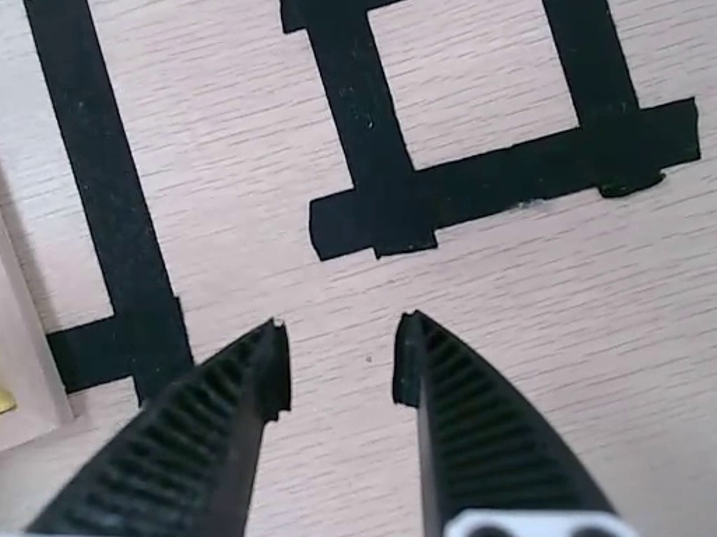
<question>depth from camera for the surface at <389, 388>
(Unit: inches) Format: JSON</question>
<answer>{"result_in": 7.3}</answer>
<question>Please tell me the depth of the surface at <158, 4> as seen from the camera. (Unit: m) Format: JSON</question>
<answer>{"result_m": 0.189}</answer>
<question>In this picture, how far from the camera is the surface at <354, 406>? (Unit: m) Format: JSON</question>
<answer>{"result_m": 0.186}</answer>
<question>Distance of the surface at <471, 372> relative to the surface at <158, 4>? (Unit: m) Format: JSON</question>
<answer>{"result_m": 0.147}</answer>
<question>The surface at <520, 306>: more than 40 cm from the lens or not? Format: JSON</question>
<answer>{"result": false}</answer>
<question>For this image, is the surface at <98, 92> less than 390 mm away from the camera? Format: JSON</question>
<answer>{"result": true}</answer>
